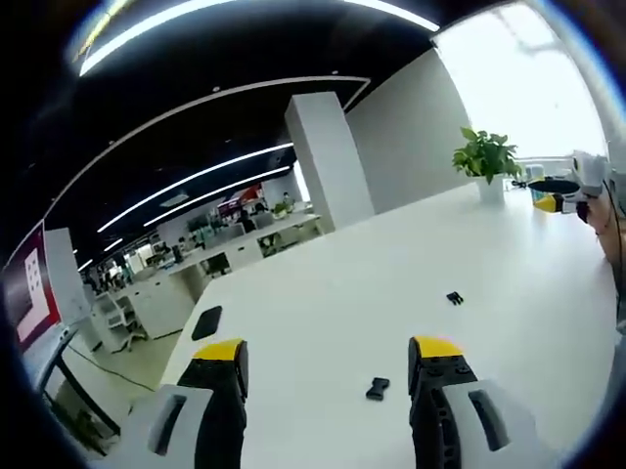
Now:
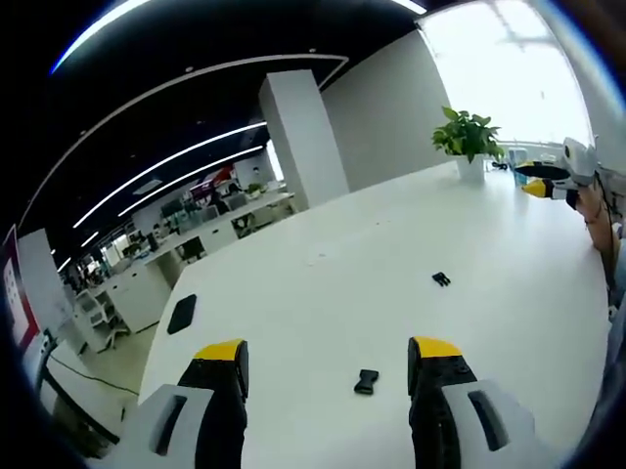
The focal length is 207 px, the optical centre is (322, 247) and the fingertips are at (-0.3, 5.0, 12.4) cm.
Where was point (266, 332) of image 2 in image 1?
[281, 343]
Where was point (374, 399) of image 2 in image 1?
[384, 404]
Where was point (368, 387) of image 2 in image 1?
[379, 393]
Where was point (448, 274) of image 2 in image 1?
[462, 293]
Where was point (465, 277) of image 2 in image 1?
[479, 297]
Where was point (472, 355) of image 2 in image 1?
[481, 368]
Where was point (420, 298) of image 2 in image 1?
[433, 316]
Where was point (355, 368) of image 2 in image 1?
[367, 377]
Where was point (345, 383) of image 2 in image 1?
[357, 390]
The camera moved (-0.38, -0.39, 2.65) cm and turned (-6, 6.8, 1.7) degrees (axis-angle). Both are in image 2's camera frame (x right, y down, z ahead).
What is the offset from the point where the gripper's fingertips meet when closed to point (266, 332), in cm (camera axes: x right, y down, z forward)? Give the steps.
In image 1: (281, 343)
Lens distortion: too large to triangulate
Estimated depth ≈ 30.0 cm
Right of the camera ≈ -8.8 cm
Down from the camera ≈ 13.5 cm
Offset = (right, down, depth) − fingertips = (-8.8, 13.5, 30.0) − (-0.3, 5.0, 12.4) = (-8.5, 8.5, 17.6) cm
Would the fingertips close on that exact spot? no
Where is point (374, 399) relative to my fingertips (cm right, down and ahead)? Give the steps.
In image 1: (384, 404)
Lens distortion: too large to triangulate
Estimated depth ≈ 15.8 cm
Right of the camera ≈ 5.1 cm
Down from the camera ≈ 14.9 cm
Offset = (right, down, depth) − fingertips = (5.1, 14.9, 15.8) − (-0.3, 5.0, 12.4) = (5.4, 9.9, 3.4) cm
Would the fingertips close on that exact spot? no
